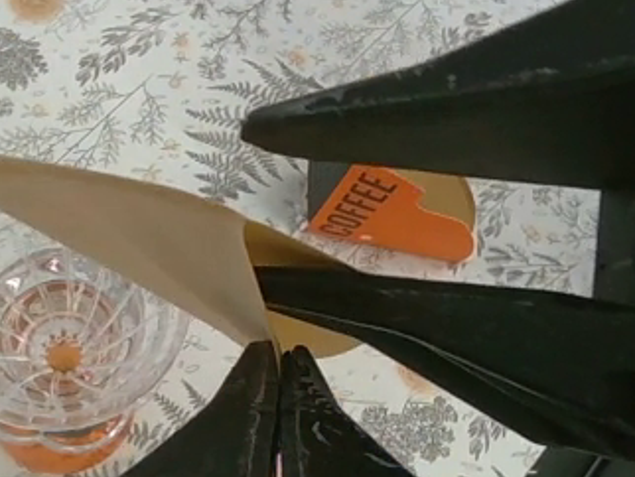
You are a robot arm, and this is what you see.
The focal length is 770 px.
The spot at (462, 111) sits 13 centimeters from the camera.
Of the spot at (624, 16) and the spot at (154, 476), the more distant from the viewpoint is the spot at (624, 16).
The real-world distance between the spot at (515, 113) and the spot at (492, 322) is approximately 4 centimeters.
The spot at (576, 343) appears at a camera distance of 11 centimeters.
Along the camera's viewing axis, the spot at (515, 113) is 13 centimeters out.
